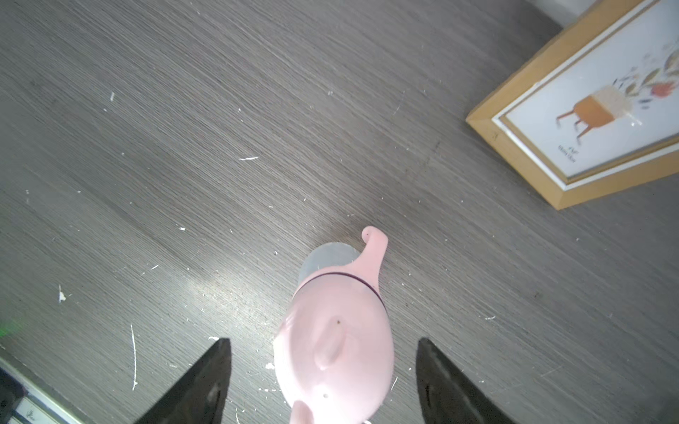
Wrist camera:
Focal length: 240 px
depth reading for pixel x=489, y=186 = 28 centimeters.
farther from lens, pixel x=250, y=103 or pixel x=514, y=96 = Pixel x=250, y=103.
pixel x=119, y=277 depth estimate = 30 centimeters.
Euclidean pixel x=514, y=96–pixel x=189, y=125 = 36 centimeters.
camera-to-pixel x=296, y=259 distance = 29 centimeters.
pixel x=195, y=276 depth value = 29 centimeters.
